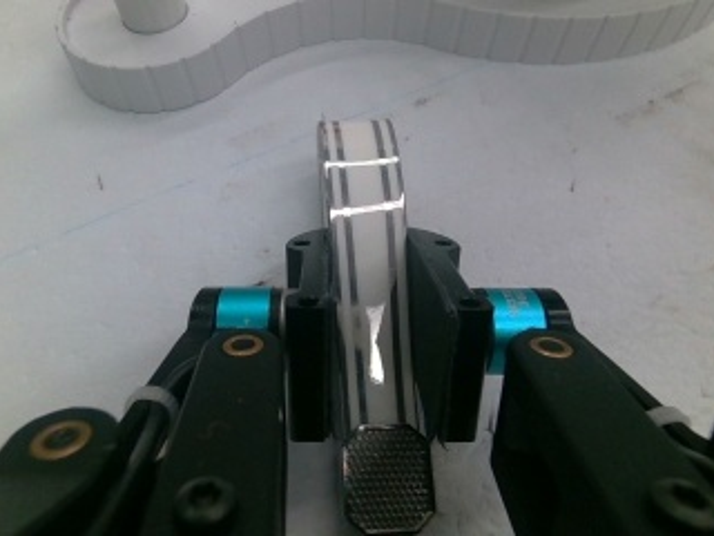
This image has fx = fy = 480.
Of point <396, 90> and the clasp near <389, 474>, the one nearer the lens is the clasp near <389, 474>.
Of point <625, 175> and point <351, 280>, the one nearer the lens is point <351, 280>.
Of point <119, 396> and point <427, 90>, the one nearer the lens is point <119, 396>.
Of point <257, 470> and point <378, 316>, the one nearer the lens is point <257, 470>.
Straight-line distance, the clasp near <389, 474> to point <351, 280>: 1.3 in.
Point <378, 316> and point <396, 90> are 3.4 in apart.
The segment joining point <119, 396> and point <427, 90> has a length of 4.7 in.
